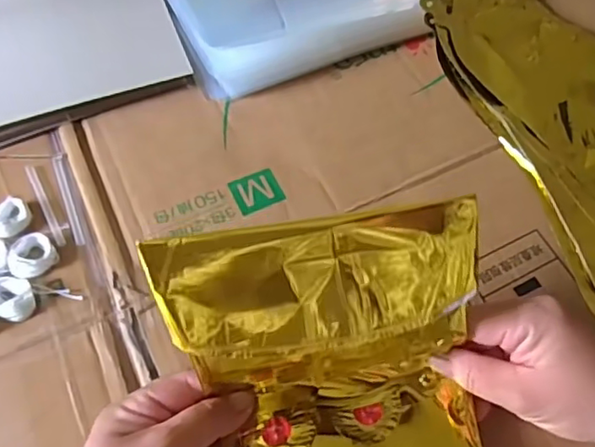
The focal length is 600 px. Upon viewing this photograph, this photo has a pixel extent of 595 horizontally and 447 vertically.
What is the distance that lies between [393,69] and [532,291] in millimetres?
228

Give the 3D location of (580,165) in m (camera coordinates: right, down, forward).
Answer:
(0.214, -0.044, 0.421)

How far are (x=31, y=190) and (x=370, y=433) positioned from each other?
0.31 meters

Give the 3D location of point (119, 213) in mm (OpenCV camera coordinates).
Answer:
(-123, -7, 455)

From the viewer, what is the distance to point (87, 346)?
400mm

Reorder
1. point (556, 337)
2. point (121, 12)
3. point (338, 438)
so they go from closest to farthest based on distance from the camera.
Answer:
point (556, 337)
point (338, 438)
point (121, 12)

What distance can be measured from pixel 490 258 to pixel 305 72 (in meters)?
0.23

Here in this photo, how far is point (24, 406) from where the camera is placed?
14.97 inches

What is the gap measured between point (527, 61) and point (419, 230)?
0.960 ft

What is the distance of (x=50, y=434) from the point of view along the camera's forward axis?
0.37 metres

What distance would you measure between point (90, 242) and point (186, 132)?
11.1 cm

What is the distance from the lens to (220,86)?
49.9 centimetres

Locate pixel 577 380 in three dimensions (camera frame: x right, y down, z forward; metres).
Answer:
(0.141, 0.079, 0.279)

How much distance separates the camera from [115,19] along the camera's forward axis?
62.9 centimetres

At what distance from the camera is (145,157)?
480mm

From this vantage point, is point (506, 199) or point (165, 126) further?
point (165, 126)

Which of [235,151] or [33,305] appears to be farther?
[235,151]

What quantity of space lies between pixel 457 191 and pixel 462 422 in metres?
0.17

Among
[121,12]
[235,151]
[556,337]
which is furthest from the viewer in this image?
[121,12]

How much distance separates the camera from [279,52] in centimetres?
50.3

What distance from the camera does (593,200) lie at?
40.7 centimetres

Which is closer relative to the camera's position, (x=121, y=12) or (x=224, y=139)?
(x=224, y=139)

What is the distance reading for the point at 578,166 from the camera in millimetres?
420
